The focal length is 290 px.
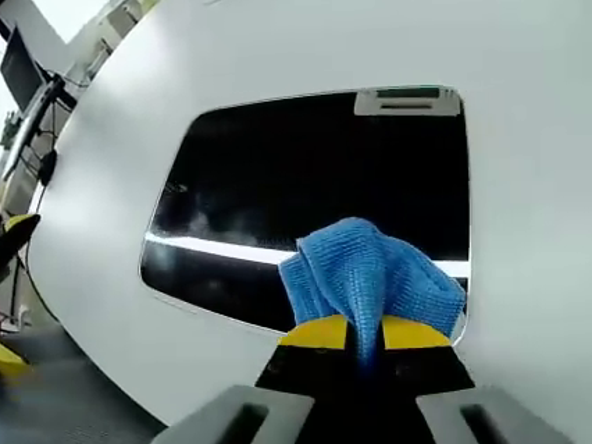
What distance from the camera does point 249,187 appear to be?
19.2 cm

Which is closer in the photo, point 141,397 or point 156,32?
point 141,397

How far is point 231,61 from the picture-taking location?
0.283 meters

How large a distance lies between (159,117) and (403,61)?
271 mm

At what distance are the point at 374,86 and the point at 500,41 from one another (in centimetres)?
11.8

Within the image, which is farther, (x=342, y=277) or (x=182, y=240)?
(x=182, y=240)

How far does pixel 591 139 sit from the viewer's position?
0.344ft

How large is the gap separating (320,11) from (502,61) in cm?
20.5

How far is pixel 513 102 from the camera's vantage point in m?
0.137

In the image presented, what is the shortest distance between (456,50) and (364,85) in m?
0.080

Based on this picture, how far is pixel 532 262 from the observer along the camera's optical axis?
10.8cm

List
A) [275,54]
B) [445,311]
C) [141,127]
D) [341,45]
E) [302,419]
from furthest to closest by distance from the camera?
1. [141,127]
2. [275,54]
3. [341,45]
4. [445,311]
5. [302,419]

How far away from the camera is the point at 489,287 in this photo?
0.114 metres

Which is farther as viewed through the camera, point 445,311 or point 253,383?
point 253,383

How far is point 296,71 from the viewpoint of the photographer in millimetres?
227

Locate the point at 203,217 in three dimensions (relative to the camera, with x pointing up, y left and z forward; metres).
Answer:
(0.002, 0.066, 0.200)

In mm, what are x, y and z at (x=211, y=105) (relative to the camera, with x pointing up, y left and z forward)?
(109, 85, 259)

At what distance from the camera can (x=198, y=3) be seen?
47.4 cm

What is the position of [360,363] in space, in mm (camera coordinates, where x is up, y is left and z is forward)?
(-49, -20, 90)

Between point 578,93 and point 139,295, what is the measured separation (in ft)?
1.206

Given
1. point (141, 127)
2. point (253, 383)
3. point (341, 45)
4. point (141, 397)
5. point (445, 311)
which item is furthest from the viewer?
point (141, 127)

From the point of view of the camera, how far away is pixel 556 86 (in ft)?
0.408

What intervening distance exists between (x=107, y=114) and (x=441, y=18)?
1.660ft
